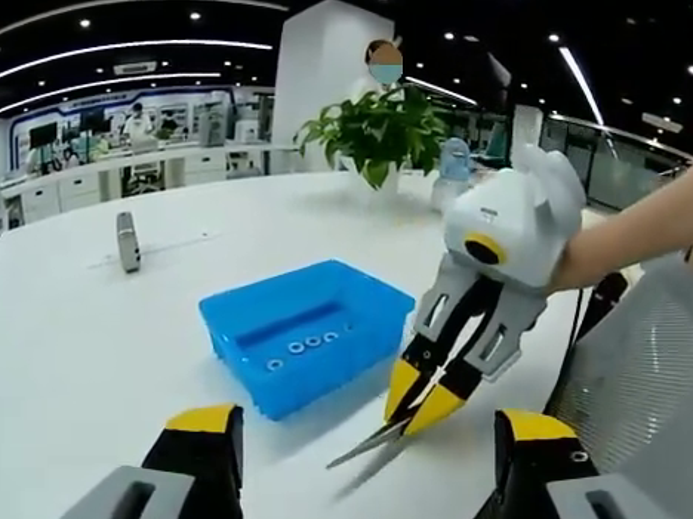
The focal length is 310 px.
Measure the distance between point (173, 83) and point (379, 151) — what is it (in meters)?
5.031

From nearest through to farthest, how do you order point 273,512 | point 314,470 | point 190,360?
1. point 273,512
2. point 314,470
3. point 190,360

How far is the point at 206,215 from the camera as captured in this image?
676 mm

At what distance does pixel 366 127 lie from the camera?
2.205 feet

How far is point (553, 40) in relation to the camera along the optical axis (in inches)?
88.72

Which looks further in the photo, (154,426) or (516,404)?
(516,404)

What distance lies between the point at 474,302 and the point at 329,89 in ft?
9.775

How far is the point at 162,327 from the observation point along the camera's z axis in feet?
0.969

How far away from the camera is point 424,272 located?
461mm

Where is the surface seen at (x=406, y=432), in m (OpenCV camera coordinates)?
(0.039, 0.118, 0.186)

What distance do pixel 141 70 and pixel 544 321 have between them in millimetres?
5658

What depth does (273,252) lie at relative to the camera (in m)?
0.501

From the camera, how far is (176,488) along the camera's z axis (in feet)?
0.167

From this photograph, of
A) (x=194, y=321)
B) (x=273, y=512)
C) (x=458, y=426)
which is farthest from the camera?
(x=194, y=321)

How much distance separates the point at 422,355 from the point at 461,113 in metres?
4.726

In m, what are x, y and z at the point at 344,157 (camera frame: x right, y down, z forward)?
(-0.008, -0.260, 0.766)

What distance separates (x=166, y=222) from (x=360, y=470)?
25.64 inches

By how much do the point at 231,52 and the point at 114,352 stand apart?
548.6 cm

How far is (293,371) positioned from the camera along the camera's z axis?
197 mm

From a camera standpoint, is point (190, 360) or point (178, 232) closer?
point (190, 360)

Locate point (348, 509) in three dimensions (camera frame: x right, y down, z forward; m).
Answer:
(-0.002, 0.152, 0.145)

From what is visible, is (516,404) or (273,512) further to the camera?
(516,404)

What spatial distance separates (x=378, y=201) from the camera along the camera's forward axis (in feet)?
2.753
